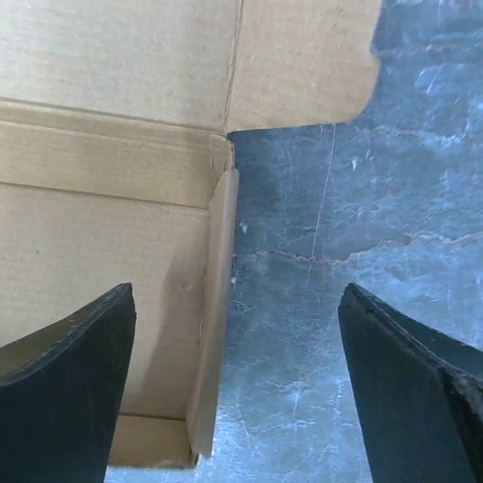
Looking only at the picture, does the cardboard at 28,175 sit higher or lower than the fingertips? higher
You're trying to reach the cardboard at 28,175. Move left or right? left
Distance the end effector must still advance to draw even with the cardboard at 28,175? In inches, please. 2.2 inches
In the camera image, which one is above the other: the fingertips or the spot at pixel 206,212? the spot at pixel 206,212
